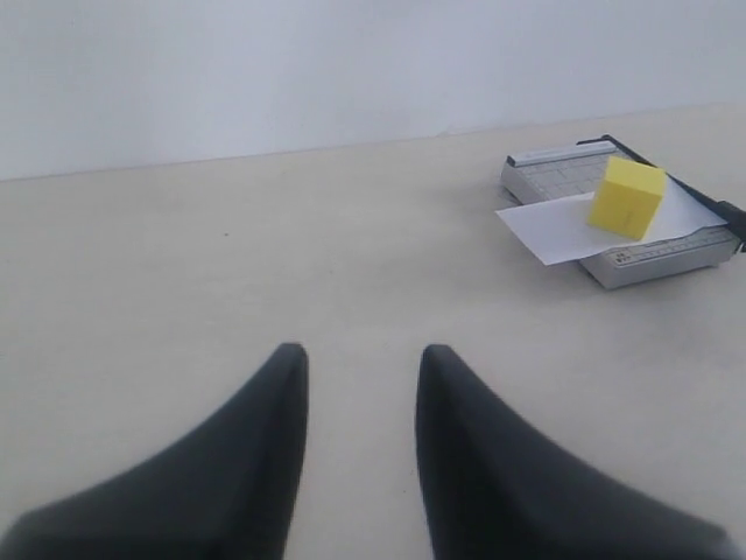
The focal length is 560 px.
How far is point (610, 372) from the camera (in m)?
0.534
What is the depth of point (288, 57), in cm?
70.3
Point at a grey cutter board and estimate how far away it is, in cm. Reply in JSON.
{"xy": [542, 175], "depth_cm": 72.4}
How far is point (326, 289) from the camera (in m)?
0.593
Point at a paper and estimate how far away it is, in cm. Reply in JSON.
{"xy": [553, 228], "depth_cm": 63.9}
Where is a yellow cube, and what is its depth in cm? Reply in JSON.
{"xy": [627, 197], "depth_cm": 61.1}
